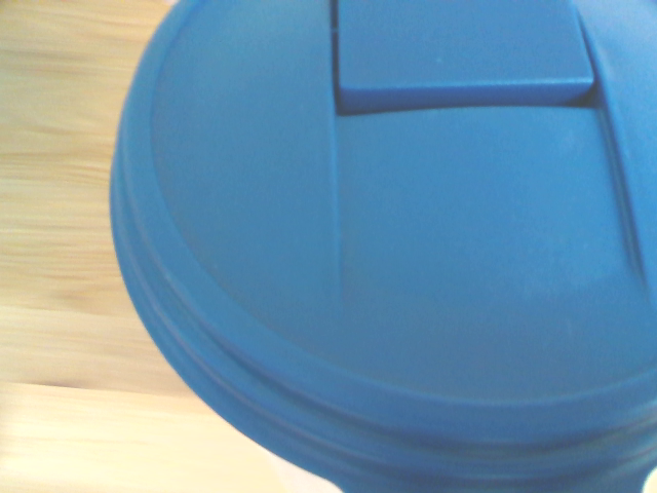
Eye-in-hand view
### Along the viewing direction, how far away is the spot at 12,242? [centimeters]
About 42.4 centimeters.

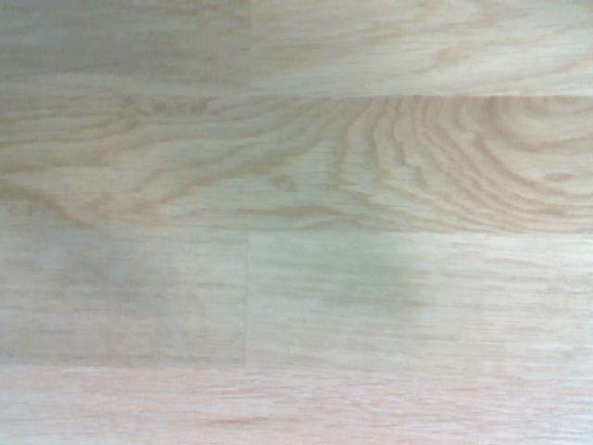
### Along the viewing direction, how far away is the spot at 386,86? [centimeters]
About 21.0 centimeters.

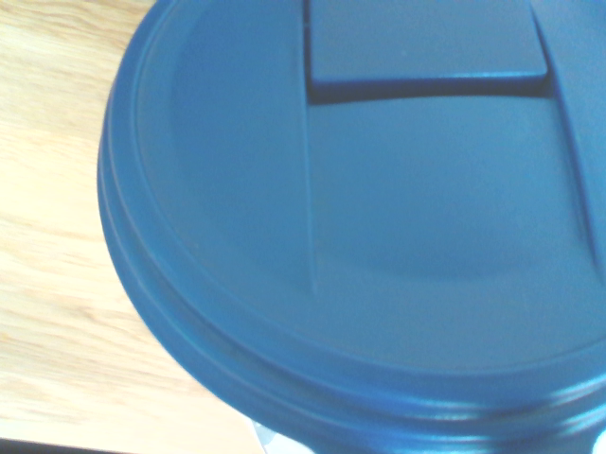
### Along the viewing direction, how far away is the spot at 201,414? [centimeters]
About 39.6 centimeters.

